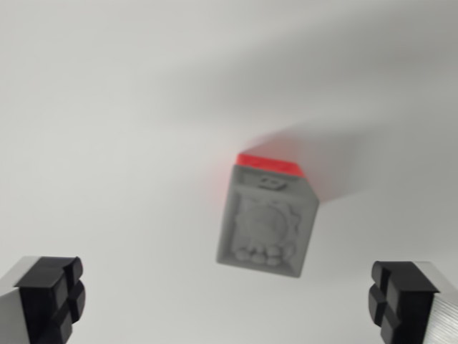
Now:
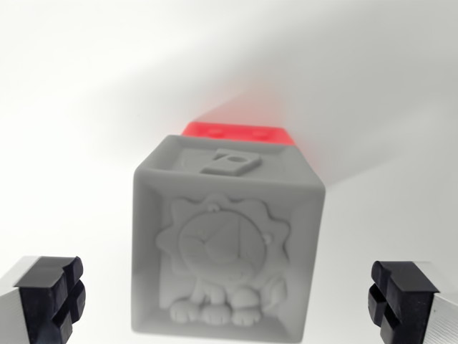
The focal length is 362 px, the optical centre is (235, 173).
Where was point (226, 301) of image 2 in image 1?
[264, 252]
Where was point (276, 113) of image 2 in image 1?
[294, 153]
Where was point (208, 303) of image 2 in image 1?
[255, 252]
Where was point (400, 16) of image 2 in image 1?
[375, 103]
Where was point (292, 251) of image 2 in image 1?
[299, 230]
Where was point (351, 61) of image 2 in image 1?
[343, 127]
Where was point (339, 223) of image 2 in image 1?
[327, 228]
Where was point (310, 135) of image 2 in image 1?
[314, 169]
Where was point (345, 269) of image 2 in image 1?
[328, 259]
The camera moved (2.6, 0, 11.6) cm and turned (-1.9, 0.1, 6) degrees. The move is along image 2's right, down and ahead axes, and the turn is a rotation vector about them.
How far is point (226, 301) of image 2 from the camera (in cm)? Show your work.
In image 1: (264, 252)
Lens distortion: small
With the camera's turn undone = (264, 252) rotated by (1.9, -0.1, -6) degrees = (271, 236)
Disparity in y = 236 - 301 = -65 px
Pixels from centre = 236 - 173 = 63 px
Depth = (focal length · move down - pixels from centre · move ahead) / disparity = (362 · 0 - 63 · 11.6) / (-65) = (0 - 730.8) / (-65) = -730.8 / (-65) = 11.2 cm
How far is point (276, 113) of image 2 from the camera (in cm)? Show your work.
In image 1: (294, 153)
Lens distortion: small
With the camera's turn undone = (294, 153) rotated by (1.9, -0.1, -6) degrees = (290, 135)
Disparity in y = 135 - 113 = 22 px
Pixels from centre = 135 - 173 = -38 px
Depth = (focal length · move down - pixels from centre · move ahead) / disparity = (362 · 0 - (-38) · 11.6) / 22 = (0 - (-440.8)) / 22 = 440.8 / 22 = 20.0 cm
